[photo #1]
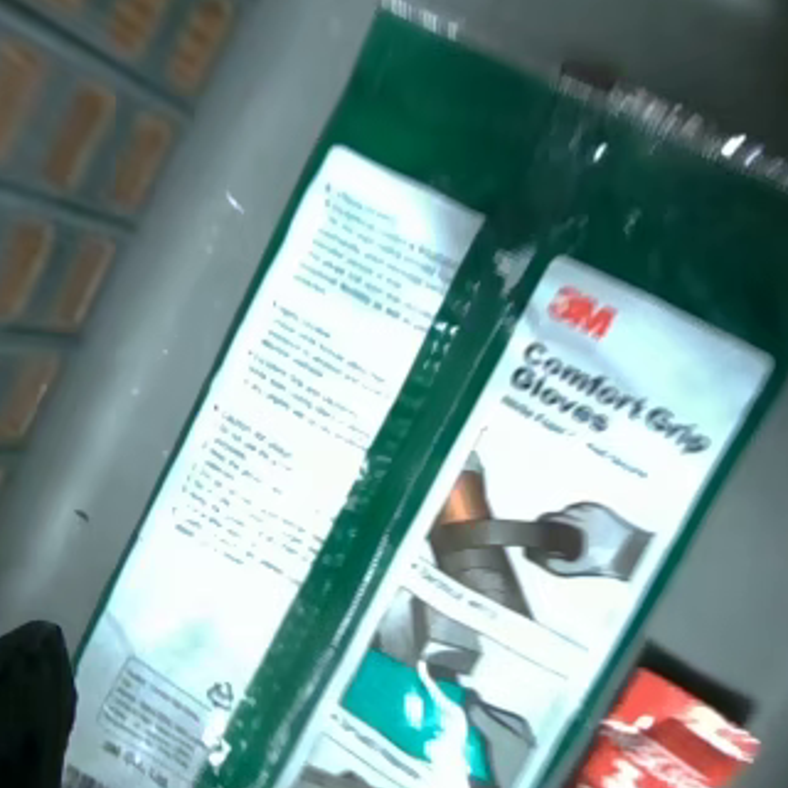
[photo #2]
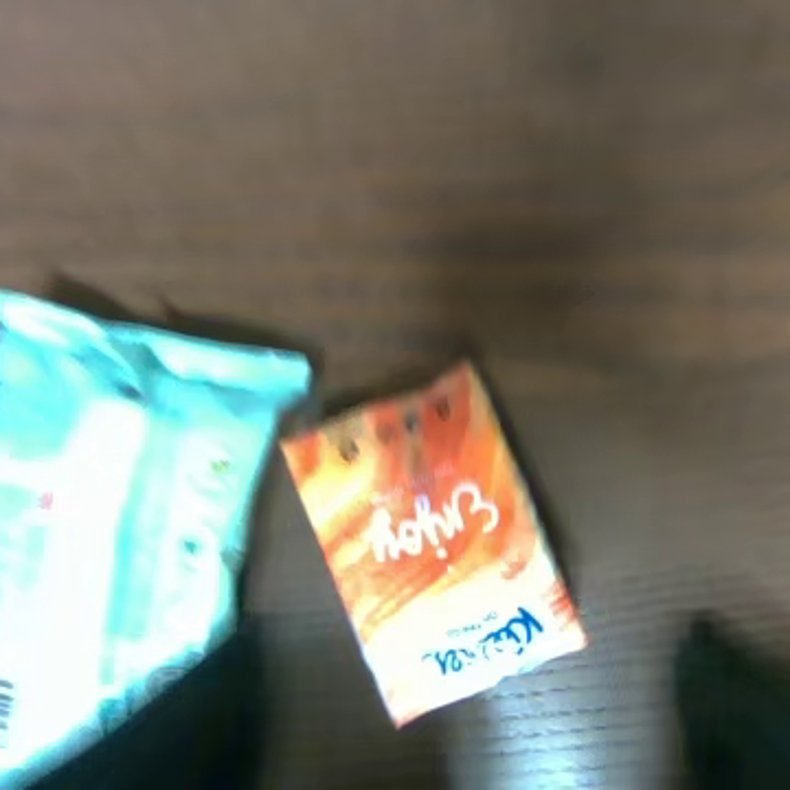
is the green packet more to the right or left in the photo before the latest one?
Right.
